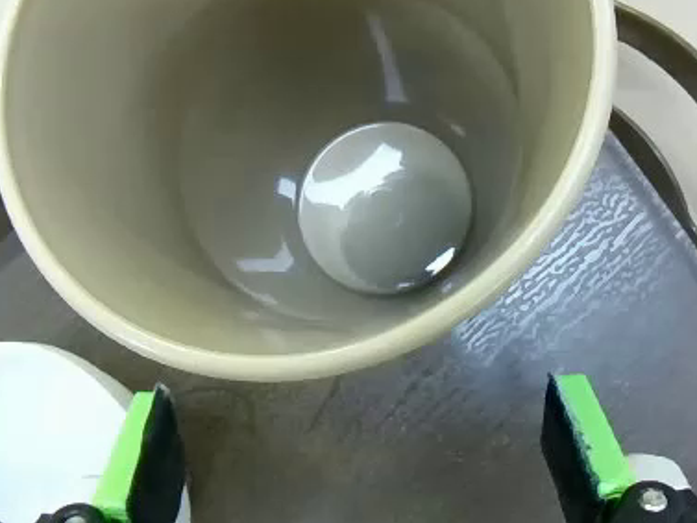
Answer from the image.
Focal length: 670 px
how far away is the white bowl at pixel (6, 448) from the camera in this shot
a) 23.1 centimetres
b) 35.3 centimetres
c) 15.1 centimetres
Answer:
a) 23.1 centimetres
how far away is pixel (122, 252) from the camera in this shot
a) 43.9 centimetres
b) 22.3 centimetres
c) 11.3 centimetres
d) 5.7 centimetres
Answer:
c) 11.3 centimetres
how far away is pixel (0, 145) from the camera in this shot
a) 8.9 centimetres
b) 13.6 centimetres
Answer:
a) 8.9 centimetres
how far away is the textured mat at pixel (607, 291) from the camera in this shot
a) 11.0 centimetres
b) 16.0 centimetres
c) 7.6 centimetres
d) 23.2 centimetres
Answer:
d) 23.2 centimetres
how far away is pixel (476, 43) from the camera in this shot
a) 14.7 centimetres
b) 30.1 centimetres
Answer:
a) 14.7 centimetres
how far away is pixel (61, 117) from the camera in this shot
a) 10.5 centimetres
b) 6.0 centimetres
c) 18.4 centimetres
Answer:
a) 10.5 centimetres
